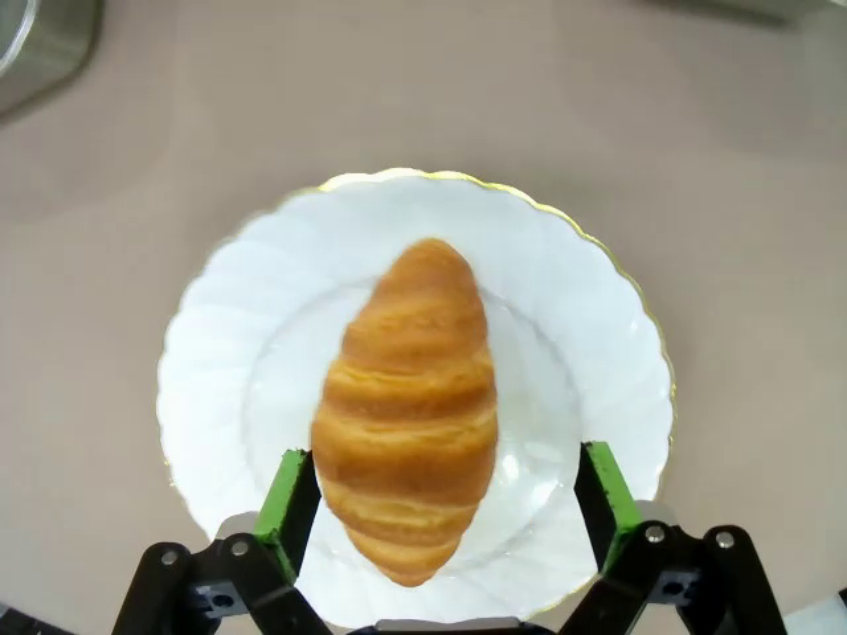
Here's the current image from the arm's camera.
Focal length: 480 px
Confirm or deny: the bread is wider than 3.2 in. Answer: nope
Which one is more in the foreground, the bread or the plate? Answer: the bread
